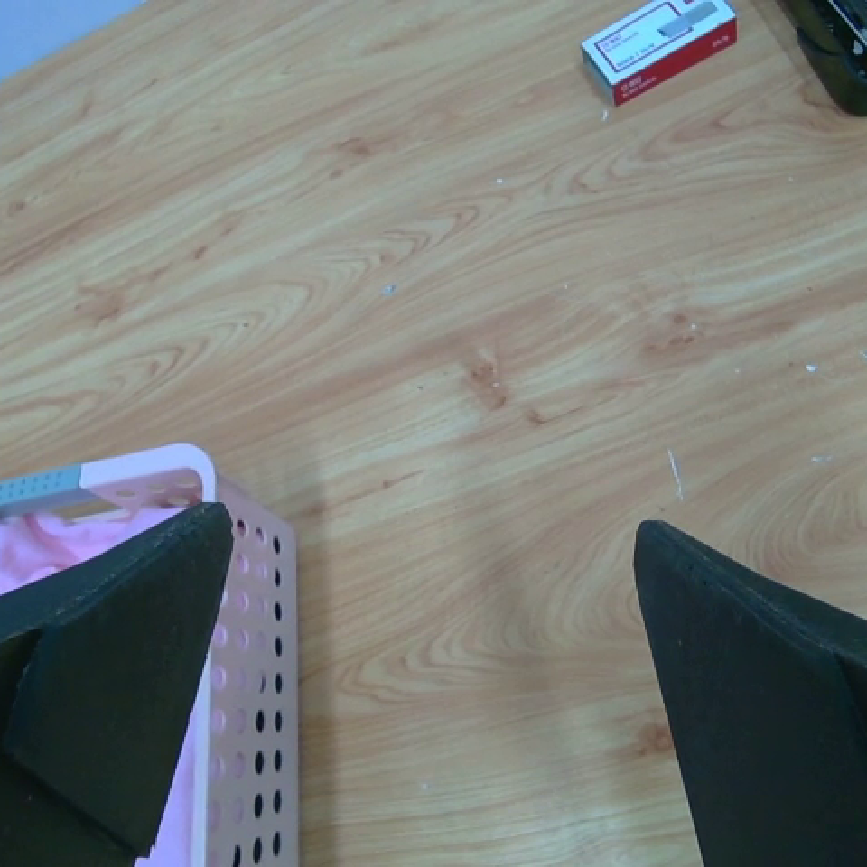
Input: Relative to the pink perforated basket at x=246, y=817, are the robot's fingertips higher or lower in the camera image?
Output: The robot's fingertips are higher in the camera image.
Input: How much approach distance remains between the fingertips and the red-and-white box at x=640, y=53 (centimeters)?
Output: Something like 30.3 centimeters.
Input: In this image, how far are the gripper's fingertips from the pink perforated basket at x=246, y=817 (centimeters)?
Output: Estimated at 16.9 centimeters.
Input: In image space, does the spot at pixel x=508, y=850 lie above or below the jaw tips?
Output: In the shot, the spot at pixel x=508, y=850 is below the jaw tips.
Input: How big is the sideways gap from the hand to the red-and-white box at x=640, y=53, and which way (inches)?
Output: Estimate: 4.0 inches right.
